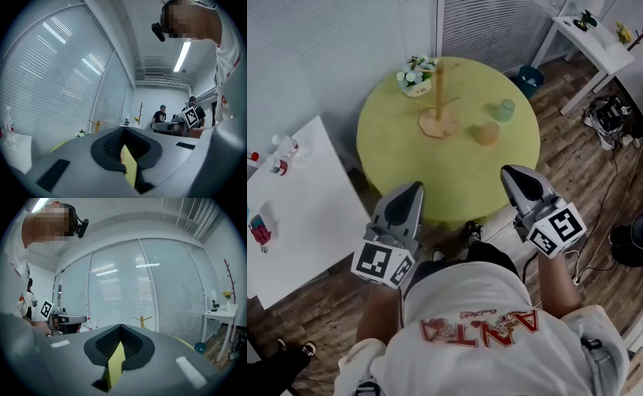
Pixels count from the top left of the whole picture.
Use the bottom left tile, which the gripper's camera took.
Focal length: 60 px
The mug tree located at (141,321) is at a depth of 15.4 inches.
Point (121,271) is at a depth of 35.3 inches.
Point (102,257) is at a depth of 39.9 inches.
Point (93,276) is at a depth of 39.0 inches.
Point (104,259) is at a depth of 39.1 inches.
